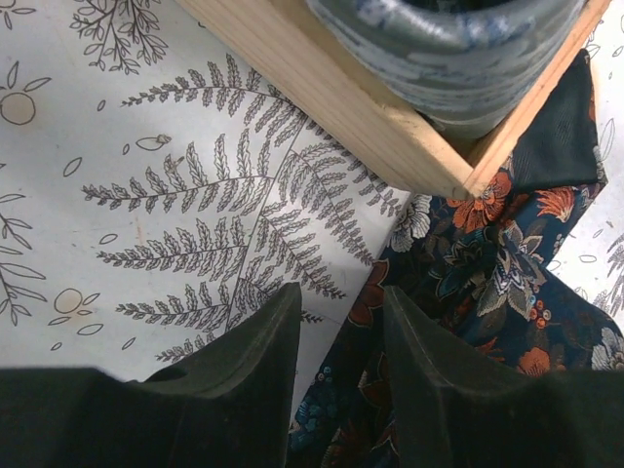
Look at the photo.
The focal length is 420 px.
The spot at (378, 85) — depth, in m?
0.097
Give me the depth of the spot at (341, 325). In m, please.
0.162
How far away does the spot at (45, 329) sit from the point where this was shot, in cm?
13.2
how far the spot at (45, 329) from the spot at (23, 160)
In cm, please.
5.0
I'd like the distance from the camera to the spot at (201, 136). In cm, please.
13.5
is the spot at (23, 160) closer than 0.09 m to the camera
no
